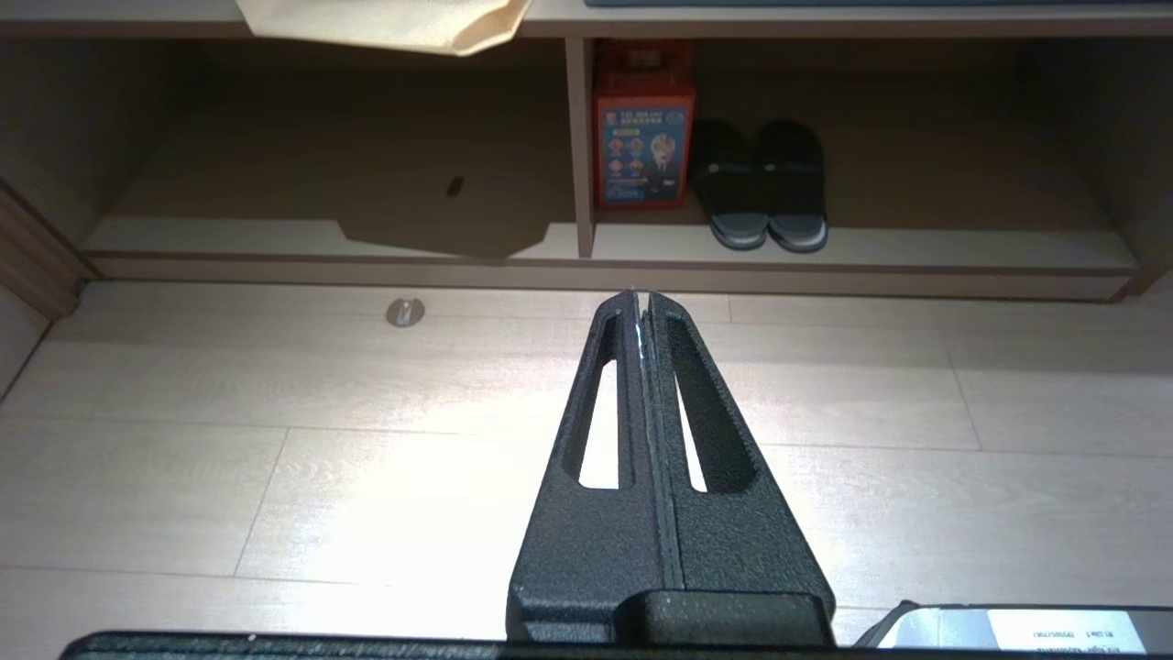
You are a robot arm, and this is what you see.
**Question:** Can you estimate how wide the slipper at 788,149 actually is in m? Round it. Tell me briefly.
**Answer:** Probably around 0.09m.

**Question:** Taking depth into account, what's the distance between the red box at 645,93 and the slipper at 788,149 in m? Round it. Tell me briefly.
**Answer:** Looks like 0.29m.

**Question:** Which object, the slipper at 788,149 or the red box, has more distance to the camera? Answer in a sentence.
**Answer:** I think the slipper.

